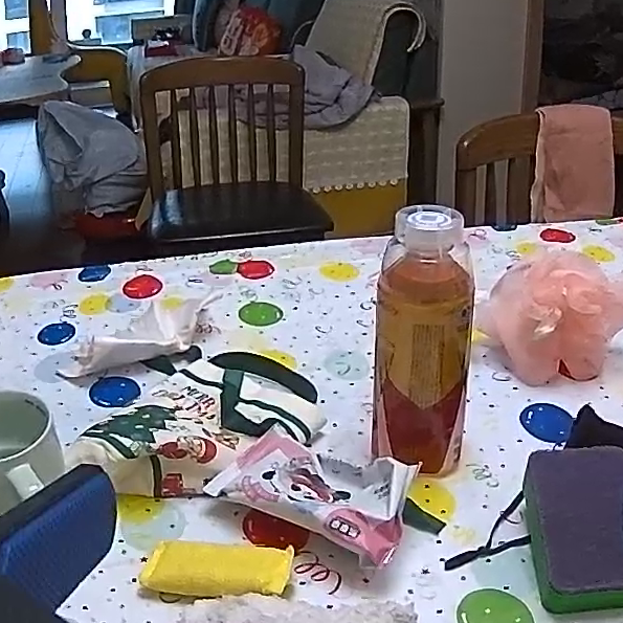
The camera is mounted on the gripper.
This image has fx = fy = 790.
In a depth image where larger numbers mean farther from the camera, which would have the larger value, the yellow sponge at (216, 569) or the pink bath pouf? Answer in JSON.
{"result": "the pink bath pouf"}
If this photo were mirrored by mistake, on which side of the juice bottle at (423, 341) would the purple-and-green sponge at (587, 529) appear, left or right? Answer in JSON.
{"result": "left"}
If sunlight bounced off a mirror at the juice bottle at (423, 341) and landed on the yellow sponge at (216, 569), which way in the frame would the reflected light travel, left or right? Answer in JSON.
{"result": "left"}
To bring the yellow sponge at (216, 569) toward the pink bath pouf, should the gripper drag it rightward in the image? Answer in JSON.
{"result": "yes"}
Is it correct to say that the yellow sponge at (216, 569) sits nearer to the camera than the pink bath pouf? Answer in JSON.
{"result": "yes"}
